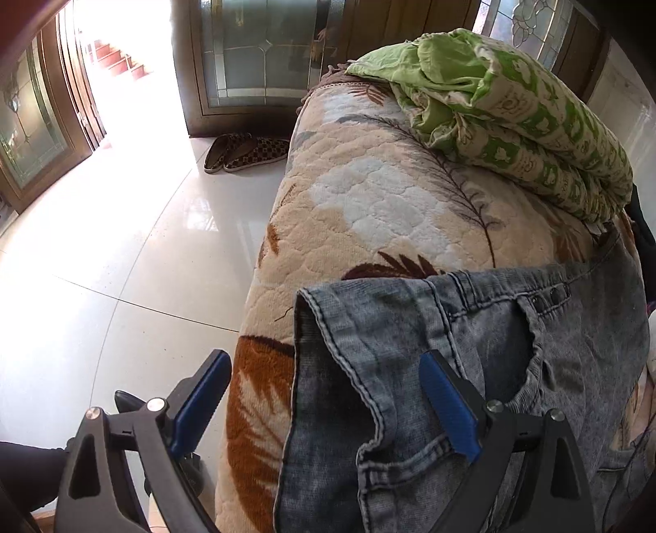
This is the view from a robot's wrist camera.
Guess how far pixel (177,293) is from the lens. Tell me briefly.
Estimated at 55.7 cm.

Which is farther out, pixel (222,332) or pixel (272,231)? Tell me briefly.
Pixel (222,332), I'd say.

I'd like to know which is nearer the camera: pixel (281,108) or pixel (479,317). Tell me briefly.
Pixel (479,317) is closer.

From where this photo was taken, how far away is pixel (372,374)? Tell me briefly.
About 9.5 cm from the camera.

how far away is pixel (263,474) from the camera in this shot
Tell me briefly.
It's 10.1 cm away.

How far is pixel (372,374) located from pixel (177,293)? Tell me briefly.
Best guess: 60.3 cm.

